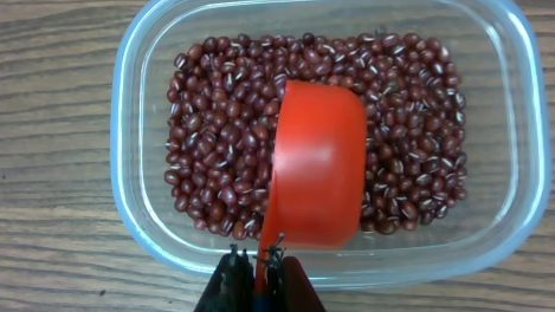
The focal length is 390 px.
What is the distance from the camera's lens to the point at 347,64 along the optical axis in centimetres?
17.4

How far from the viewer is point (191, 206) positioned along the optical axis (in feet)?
0.539

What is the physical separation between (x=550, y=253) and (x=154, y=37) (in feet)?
0.720

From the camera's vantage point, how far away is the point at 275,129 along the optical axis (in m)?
0.164

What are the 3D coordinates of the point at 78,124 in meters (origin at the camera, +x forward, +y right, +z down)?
(0.218, -0.114, -0.018)

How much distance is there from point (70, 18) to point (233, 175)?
150 mm

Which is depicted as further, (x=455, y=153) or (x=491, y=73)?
(x=491, y=73)

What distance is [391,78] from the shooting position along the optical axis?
0.171m

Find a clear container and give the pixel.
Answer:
[512, 127]

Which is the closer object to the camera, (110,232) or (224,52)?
(224,52)

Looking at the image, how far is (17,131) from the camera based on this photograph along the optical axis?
219 millimetres

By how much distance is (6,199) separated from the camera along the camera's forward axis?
0.712ft

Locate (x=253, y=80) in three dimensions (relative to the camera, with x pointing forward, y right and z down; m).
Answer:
(0.171, -0.011, -0.034)

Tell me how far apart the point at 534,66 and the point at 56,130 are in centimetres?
23.4

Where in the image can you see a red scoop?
(318, 161)

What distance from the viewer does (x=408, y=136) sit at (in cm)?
17.1

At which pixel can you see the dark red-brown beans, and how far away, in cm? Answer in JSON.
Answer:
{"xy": [217, 149], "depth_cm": 16.6}

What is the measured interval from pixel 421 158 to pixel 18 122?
0.725ft

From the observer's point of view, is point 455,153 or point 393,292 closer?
point 455,153

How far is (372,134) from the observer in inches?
6.59
